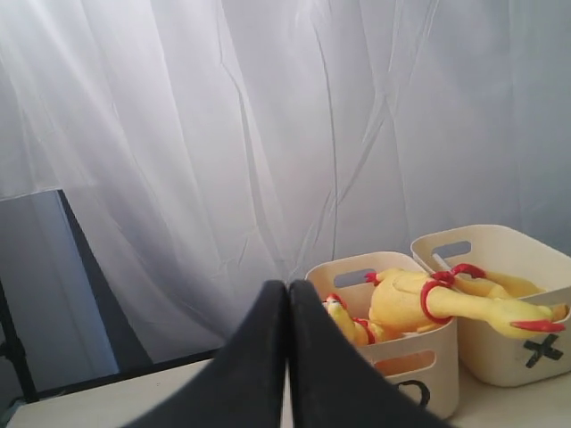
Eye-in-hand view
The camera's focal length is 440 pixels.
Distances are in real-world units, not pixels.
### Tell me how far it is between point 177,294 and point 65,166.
14.4 inches.

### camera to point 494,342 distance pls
22.8 inches.

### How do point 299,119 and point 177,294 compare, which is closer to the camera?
Point 299,119.

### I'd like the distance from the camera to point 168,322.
42.0 inches.

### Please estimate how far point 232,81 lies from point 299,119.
5.7 inches.

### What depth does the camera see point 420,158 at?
35.2 inches.

